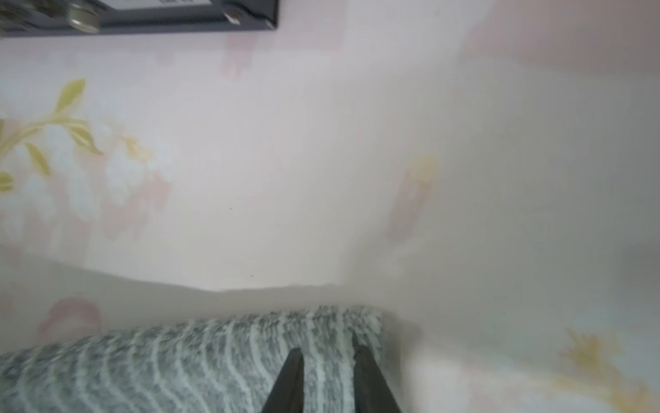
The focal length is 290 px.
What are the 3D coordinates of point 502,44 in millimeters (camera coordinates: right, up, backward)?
(59, 52, -98)

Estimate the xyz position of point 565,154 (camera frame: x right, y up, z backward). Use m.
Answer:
(0.079, 0.016, -0.096)

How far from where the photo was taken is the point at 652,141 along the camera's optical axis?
0.090 m

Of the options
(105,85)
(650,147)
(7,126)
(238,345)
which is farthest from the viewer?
(7,126)

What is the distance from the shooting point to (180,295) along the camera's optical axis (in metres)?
0.151

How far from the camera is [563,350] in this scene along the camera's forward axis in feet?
0.335

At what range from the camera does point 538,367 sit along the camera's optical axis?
0.105 m

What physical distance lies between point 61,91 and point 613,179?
26.5 centimetres

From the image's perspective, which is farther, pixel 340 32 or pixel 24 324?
pixel 24 324

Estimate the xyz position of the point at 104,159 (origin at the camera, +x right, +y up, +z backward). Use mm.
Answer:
(-127, 25, -159)

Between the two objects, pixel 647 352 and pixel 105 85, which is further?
pixel 105 85

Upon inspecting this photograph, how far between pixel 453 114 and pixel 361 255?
2.42 inches

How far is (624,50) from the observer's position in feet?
0.293

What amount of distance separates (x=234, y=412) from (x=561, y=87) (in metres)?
0.182

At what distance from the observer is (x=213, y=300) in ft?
0.474

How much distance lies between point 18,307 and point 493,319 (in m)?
0.288

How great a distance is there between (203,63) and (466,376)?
0.556 ft

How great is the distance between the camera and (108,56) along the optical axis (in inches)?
5.95

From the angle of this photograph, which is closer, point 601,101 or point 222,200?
point 601,101

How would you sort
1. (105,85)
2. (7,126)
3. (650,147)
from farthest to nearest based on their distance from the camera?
(7,126), (105,85), (650,147)

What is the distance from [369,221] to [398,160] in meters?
0.025

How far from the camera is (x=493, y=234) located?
10.5 centimetres

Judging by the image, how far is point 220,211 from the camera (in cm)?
13.8
